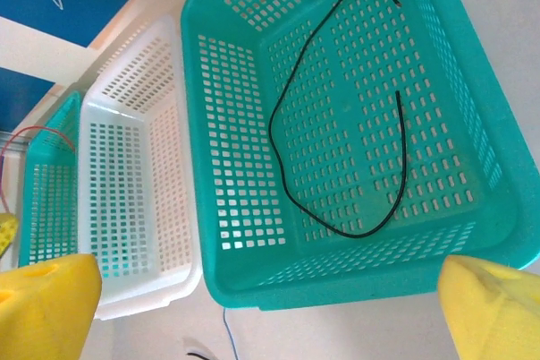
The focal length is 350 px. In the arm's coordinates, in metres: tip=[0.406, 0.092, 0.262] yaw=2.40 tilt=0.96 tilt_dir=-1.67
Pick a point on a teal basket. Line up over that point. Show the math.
Teal basket: pixel (476, 201)
Going straight down, the gripper lands at: (470, 250)
Offset right in the image ≈ 0.009 m
Offset up in the image ≈ 0.037 m
Image right, in the arm's axes = (cos(yaw), sin(yaw)) = (cos(2.40), sin(2.40)) = (-0.737, 0.675)
Image up, in the arm's axes = (-sin(yaw), cos(yaw)) = (-0.675, -0.737)
Move = offset right * image right + offset up * image up = 0.009 * (-0.737, 0.675) + 0.037 * (-0.675, -0.737) = (-0.032, -0.021) m
Target = tip + move = (0.406, 0.092) + (-0.032, -0.021) = (0.374, 0.071) m
Length of the move = sqrt((-0.032)^2 + (-0.021)^2) = 0.038 m
Lined up already (within 0.02 m)? 0.038 >= 0.02, so no
